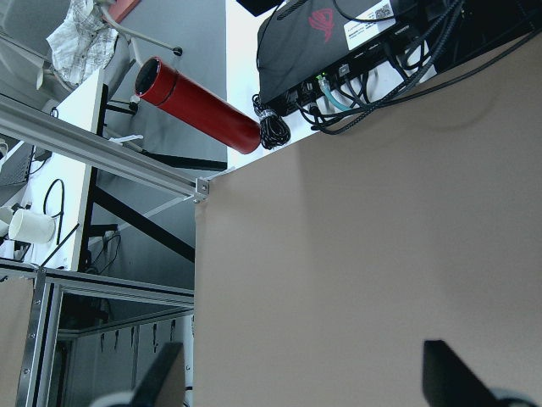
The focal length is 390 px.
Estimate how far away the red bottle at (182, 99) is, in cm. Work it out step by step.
True span ≈ 21.7 cm
Opposite edges: (139, 71), (255, 148)
Span in pixels = √((255 - 139)² + (148 - 71)²) = 139 px
Depth = focal length × true span / span in pixels = 390 × 21.7 / 139 = 60.9 cm
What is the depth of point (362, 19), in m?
0.494
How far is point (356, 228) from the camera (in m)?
0.456
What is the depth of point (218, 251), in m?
0.630
